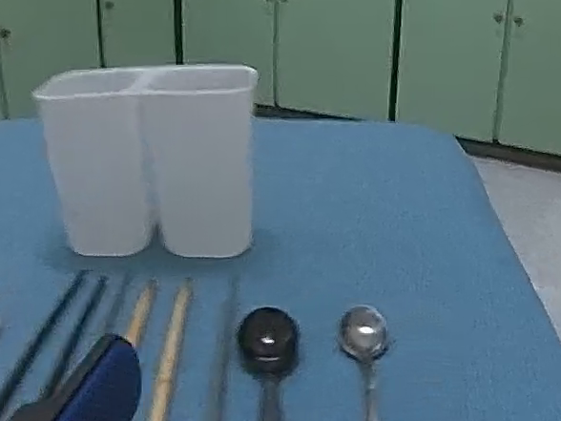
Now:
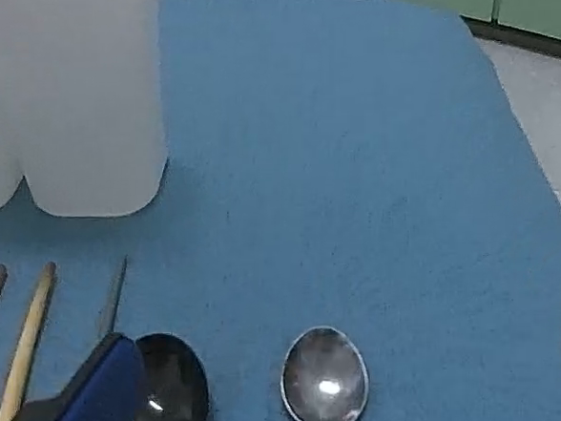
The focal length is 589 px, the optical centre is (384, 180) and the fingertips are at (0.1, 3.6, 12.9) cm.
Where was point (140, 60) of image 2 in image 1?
[248, 160]
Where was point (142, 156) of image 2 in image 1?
[241, 222]
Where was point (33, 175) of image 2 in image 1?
[167, 230]
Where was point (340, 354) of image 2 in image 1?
[373, 318]
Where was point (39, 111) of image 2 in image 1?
[182, 187]
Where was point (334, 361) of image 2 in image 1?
[369, 320]
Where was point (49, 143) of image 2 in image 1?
[179, 211]
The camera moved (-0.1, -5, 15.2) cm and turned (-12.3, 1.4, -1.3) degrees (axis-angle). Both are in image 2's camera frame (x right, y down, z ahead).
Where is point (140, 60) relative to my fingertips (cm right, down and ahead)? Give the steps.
In image 1: (248, 160)
Lens distortion: too large to triangulate
Depth ≈ 21.5 cm
Right of the camera ≈ -9.6 cm
Down from the camera ≈ -4.7 cm
From the fingertips = (right, down, depth) - fingertips = (-9.6, -4.7, 21.5) - (0.1, 3.6, 12.9) = (-9.7, -8.3, 8.6) cm
Would closing now pinch that exact spot? no
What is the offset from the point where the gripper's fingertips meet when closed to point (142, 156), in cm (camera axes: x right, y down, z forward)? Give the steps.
In image 1: (241, 222)
Lens distortion: too large to triangulate
Depth ≈ 23.8 cm
Right of the camera ≈ -10.4 cm
Down from the camera ≈ -1.1 cm
From the fingertips = (right, down, depth) - fingertips = (-10.4, -1.1, 23.8) - (0.1, 3.6, 12.9) = (-10.5, -4.7, 10.9) cm
Would closing now pinch that exact spot? no
